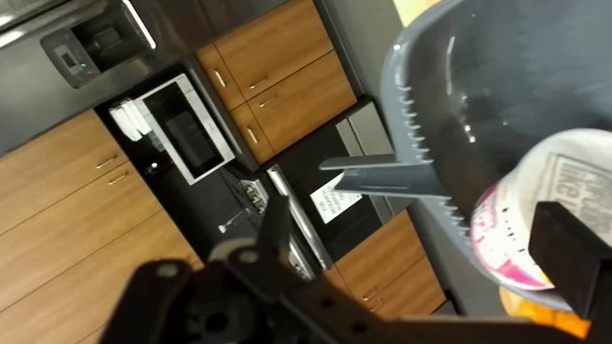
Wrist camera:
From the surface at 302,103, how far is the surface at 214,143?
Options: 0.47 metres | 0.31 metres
0.47 metres
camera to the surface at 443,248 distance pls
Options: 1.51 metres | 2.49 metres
2.49 metres
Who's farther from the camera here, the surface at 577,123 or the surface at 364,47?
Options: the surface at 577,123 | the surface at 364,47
the surface at 364,47
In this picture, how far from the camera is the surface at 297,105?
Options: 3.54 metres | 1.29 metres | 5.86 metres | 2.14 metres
2.14 metres
